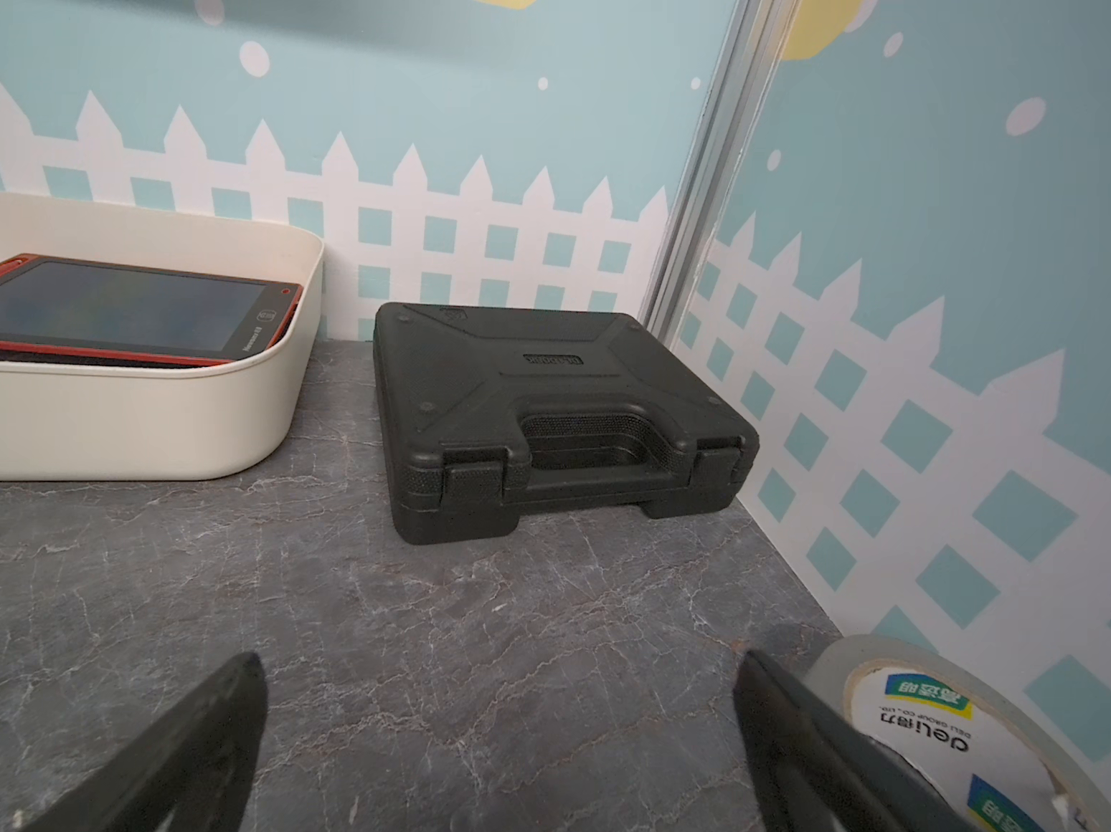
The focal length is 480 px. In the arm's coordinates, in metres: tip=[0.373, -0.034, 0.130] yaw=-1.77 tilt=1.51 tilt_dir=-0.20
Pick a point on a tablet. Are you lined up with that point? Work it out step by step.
Tablet: pixel (51, 306)
Spot straight below the gripper: below the picture
Offset right in the picture ~ -0.324 m
Offset up in the picture ~ 0.277 m
Picture right, in the arm's axes = (cos(yaw), sin(yaw)) = (cos(-1.77), sin(-1.77)) = (-0.198, -0.980)
Picture up, in the arm's axes = (-sin(yaw), cos(yaw)) = (0.980, -0.198)
Move = offset right * picture right + offset up * picture up = -0.324 * (-0.198, -0.980) + 0.277 * (0.980, -0.198) = (0.336, 0.263) m
Target = tip + move = (0.373, -0.034) + (0.336, 0.263) = (0.709, 0.229) m
Length of the move = sqrt(0.336**2 + 0.263**2) = 0.427 m
Lined up (within 0.02 m)? 0.427 >= 0.02, so no
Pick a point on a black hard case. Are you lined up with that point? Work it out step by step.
Black hard case: pixel (539, 410)
Spot straight below the gripper: below the picture
Offset right in the picture ~ 0.026 m
Offset up in the picture ~ 0.203 m
Picture right, in the arm's axes = (cos(yaw), sin(yaw)) = (cos(-1.77), sin(-1.77)) = (-0.198, -0.980)
Picture up, in the arm's axes = (-sin(yaw), cos(yaw)) = (0.980, -0.198)
Move = offset right * picture right + offset up * picture up = 0.026 * (-0.198, -0.980) + 0.203 * (0.980, -0.198) = (0.194, -0.066) m
Target = tip + move = (0.373, -0.034) + (0.194, -0.066) = (0.567, -0.100) m
Length of the move = sqrt(0.194**2 + (-0.066)**2) = 0.205 m
Lined up (within 0.02 m)? 0.205 >= 0.02, so no
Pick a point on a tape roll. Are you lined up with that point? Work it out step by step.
Tape roll: pixel (951, 727)
Spot straight below the gripper: below the picture
Offset right in the picture ~ 0.205 m
Offset up in the picture ~ 0.062 m
Picture right, in the arm's axes = (cos(yaw), sin(yaw)) = (cos(-1.77), sin(-1.77)) = (-0.198, -0.980)
Picture up, in the arm's axes = (-sin(yaw), cos(yaw)) = (0.980, -0.198)
Move = offset right * picture right + offset up * picture up = 0.205 * (-0.198, -0.980) + 0.062 * (0.980, -0.198) = (0.020, -0.213) m
Target = tip + move = (0.373, -0.034) + (0.020, -0.213) = (0.393, -0.247) m
Length of the move = sqrt(0.020**2 + (-0.213)**2) = 0.214 m
Lined up (within 0.02 m)? 0.214 >= 0.02, so no
